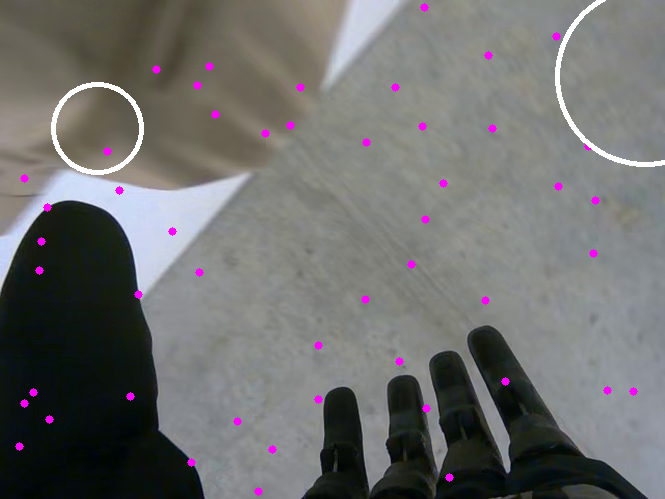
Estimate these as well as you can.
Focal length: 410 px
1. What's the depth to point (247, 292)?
0.675 m
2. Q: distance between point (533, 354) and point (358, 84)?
0.456 m
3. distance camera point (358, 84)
0.584 m
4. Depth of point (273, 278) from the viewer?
0.659 m
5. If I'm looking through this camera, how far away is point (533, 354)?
0.569 m
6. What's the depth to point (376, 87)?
0.578 m
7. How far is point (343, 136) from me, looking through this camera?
0.600 m
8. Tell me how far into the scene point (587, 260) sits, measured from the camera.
0.536 m
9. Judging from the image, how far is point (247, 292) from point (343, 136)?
0.295 m
